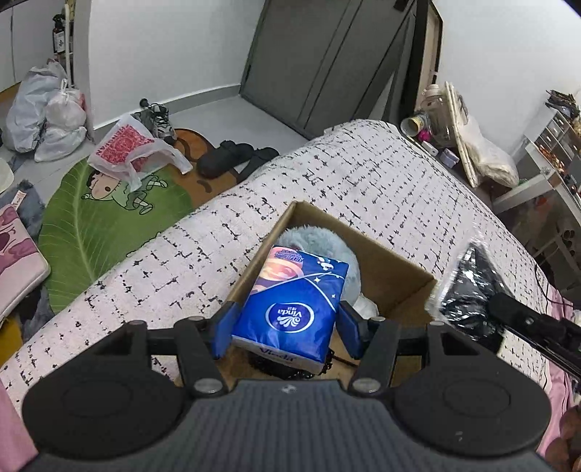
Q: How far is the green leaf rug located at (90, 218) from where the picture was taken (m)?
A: 0.72 metres.
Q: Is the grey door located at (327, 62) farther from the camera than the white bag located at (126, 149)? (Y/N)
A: Y.
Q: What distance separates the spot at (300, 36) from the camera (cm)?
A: 106 centimetres.
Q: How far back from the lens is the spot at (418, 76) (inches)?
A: 25 inches.
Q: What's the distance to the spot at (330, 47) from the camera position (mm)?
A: 1024 millimetres.
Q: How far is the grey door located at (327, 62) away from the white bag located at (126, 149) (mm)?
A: 972 millimetres.
